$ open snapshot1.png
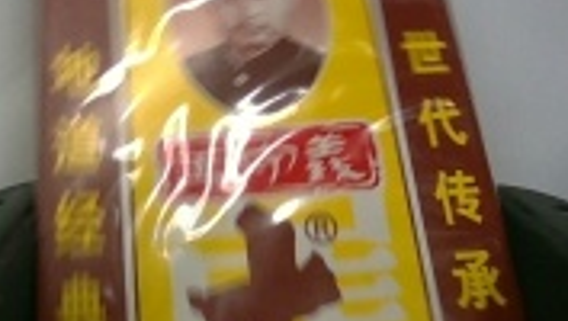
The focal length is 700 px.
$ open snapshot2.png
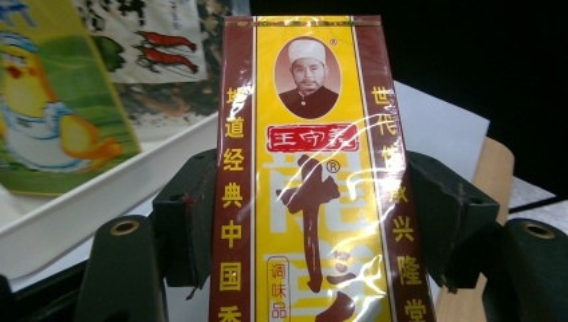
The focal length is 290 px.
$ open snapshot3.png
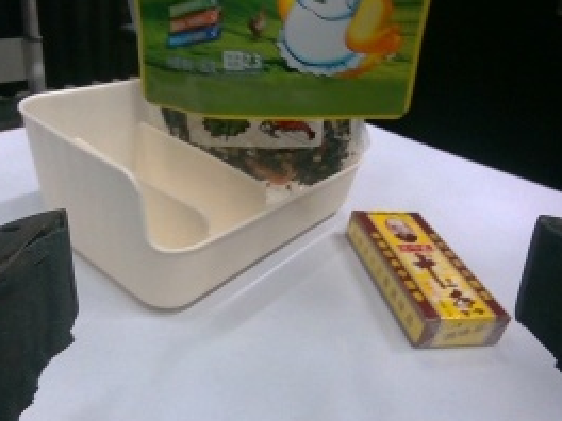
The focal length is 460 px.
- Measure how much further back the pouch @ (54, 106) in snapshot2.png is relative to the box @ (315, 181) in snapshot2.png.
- 6.6 centimeters.
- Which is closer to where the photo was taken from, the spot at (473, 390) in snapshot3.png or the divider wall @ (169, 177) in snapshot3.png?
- The spot at (473, 390) in snapshot3.png.
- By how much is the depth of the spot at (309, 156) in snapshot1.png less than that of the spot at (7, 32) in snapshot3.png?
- 159.1 centimeters.
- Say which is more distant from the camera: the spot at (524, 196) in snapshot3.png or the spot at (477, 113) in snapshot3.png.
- The spot at (477, 113) in snapshot3.png.
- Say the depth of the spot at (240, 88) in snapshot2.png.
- 8.9 centimeters.
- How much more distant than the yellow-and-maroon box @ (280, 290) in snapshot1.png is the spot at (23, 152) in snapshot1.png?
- 2.8 centimeters.
